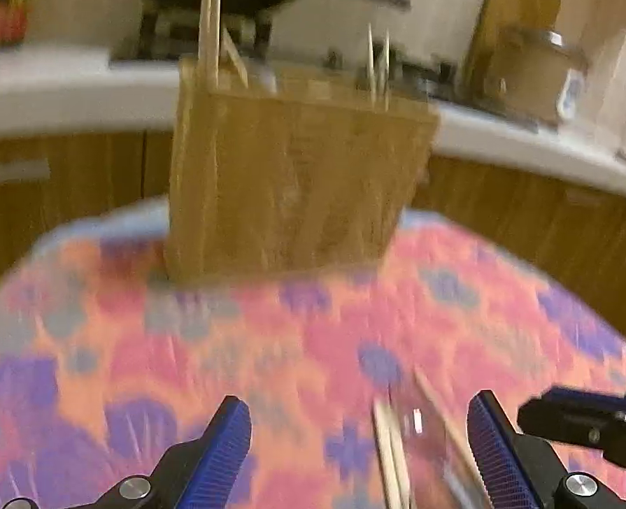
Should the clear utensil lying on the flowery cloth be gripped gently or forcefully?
Gently
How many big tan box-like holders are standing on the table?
There is one holder on the table.
Depth order question: does the round table near 33,392 come after the surface at 582,219 going away from the camera?
no
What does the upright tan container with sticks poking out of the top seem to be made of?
Wood
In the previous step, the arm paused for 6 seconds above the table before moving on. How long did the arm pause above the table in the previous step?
6 seconds
